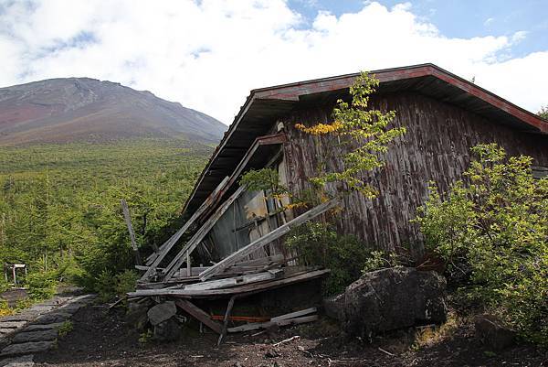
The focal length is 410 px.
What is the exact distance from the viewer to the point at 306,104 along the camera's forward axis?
28.5ft

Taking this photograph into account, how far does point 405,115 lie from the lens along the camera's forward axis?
9.38 meters

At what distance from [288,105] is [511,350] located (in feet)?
18.1

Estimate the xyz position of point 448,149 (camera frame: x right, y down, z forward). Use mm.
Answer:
(4004, -774, 9461)

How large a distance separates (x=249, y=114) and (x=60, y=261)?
18384 millimetres

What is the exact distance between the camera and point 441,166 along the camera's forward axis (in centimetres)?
929

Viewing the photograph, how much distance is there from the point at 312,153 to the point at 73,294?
11.9 meters

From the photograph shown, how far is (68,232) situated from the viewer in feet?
70.8

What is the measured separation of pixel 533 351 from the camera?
4371 mm

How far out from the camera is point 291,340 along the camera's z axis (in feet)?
21.5

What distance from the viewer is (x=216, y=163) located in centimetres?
1081

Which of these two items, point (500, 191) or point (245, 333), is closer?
point (500, 191)

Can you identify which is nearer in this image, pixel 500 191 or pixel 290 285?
pixel 500 191

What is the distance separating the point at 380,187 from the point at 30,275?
544 inches

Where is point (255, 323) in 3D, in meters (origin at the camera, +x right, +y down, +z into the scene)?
(-0.34, 2.54, 7.52)

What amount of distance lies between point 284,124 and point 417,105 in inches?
129

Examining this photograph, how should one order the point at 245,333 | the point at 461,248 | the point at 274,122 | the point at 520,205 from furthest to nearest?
the point at 274,122
the point at 245,333
the point at 461,248
the point at 520,205

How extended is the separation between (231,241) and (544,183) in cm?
838

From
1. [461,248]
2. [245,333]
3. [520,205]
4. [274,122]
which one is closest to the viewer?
[520,205]

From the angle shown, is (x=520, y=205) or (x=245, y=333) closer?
(x=520, y=205)

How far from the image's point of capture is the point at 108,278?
12.8m

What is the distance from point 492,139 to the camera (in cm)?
1003

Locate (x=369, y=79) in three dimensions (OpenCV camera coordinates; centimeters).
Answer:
(179, -195, 775)
